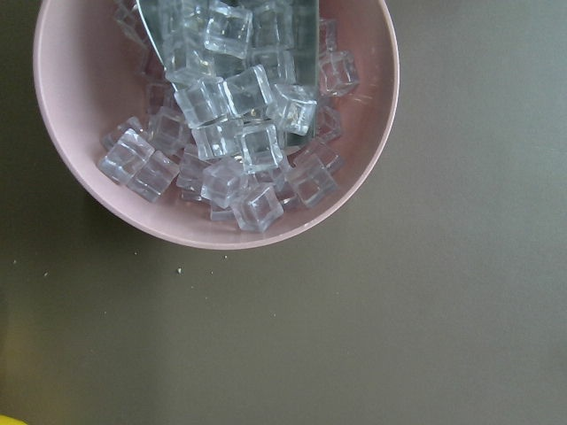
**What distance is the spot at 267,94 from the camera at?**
Looks like 23.6 centimeters.

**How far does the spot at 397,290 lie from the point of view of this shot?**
Close to 34.9 centimeters.

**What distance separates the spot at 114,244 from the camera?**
Maybe 31.8 centimeters.

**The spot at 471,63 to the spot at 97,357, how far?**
Roughly 39.0 centimeters in a straight line.

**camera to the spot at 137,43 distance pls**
Approximately 28.2 centimeters.

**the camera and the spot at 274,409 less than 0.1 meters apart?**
no

